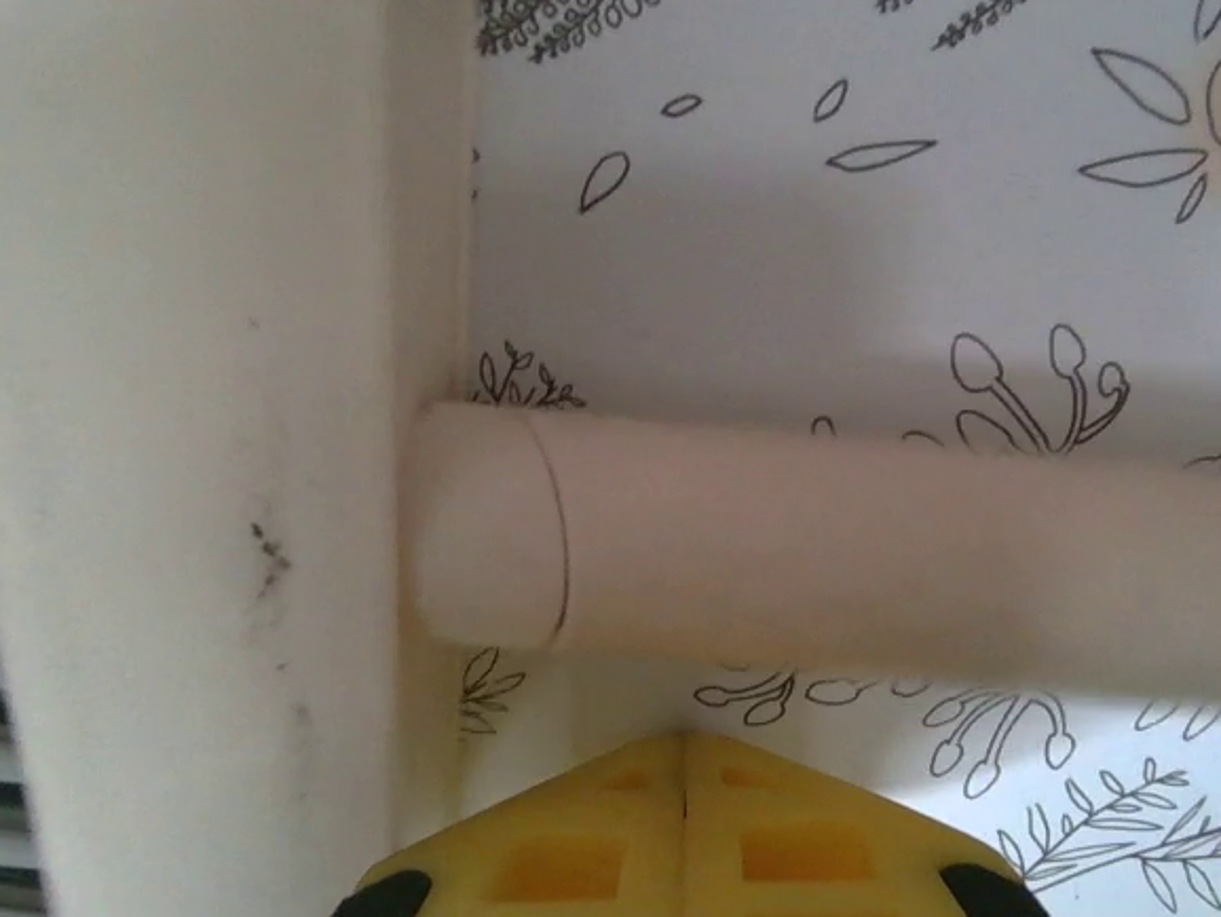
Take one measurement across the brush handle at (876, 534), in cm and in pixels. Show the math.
Real span ≈ 1.7 cm
Edges: (866, 668), (883, 445)
Span in pixels = √((883 − 866)² + (668 − 445)²) = 224 px
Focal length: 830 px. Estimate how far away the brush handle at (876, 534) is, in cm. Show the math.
Depth = focal length × real span ÷ span in pixels = 830 × 1.7 ÷ 224 = 6.3 cm
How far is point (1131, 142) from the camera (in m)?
0.07
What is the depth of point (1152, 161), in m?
0.07
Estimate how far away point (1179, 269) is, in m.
0.07
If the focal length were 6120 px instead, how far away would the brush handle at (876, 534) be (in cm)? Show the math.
Depth = focal length × real span ÷ span in pixels = 6120 × 1.7 ÷ 224 = 46.4 cm
